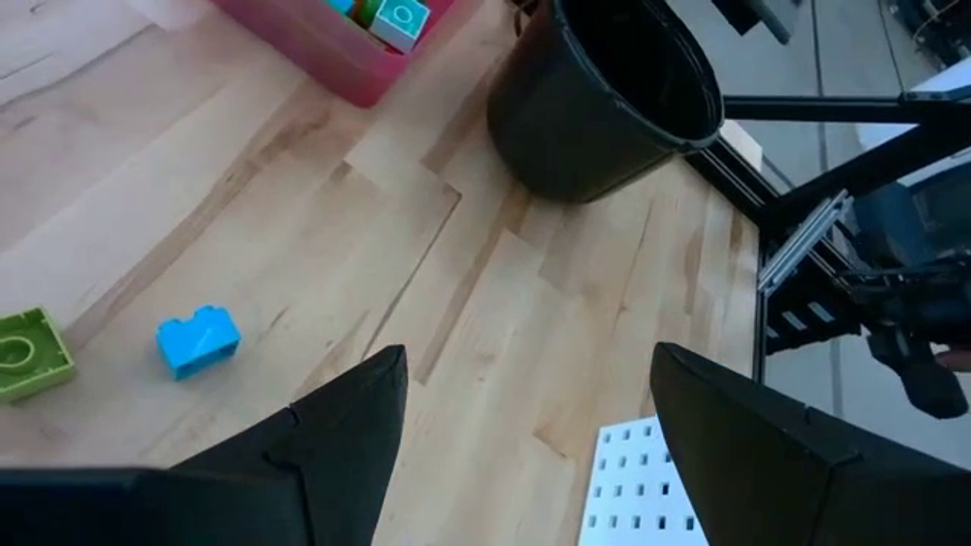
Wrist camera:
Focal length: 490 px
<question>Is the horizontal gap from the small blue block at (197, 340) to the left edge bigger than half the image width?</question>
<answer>no</answer>
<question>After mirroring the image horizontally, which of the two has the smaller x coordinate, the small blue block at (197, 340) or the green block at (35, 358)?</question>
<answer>the small blue block</answer>
